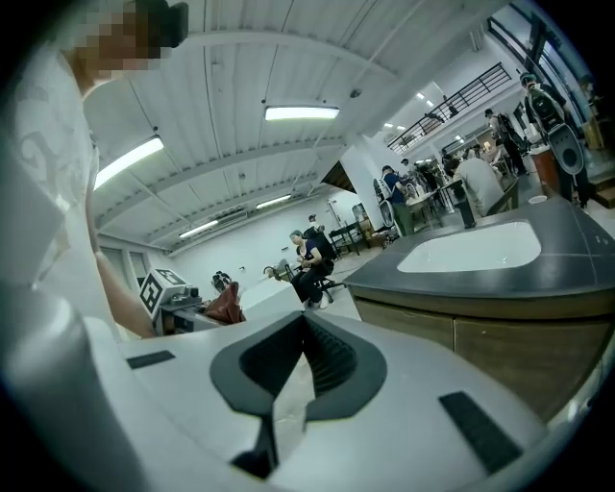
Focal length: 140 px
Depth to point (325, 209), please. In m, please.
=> 4.93 m
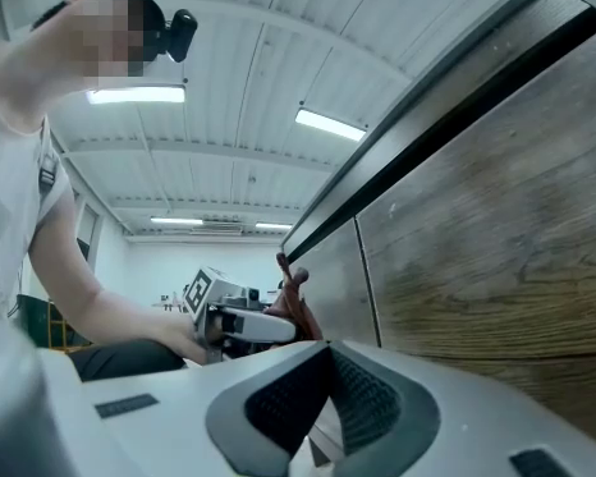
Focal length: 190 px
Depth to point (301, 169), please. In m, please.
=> 3.28 m
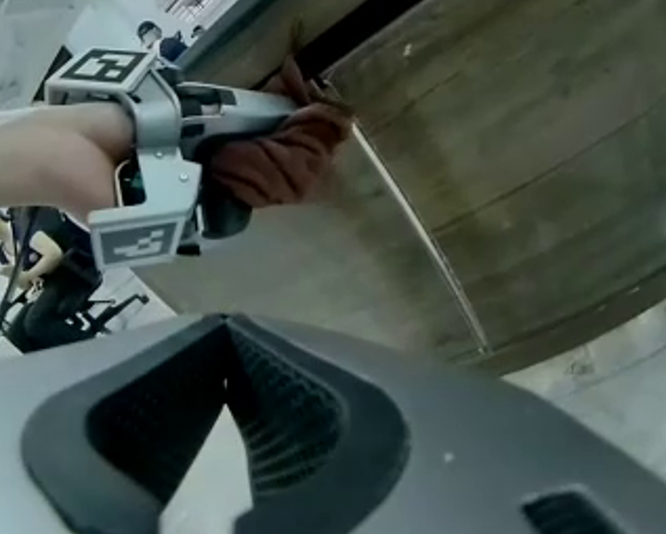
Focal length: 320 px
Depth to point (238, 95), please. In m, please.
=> 0.19 m
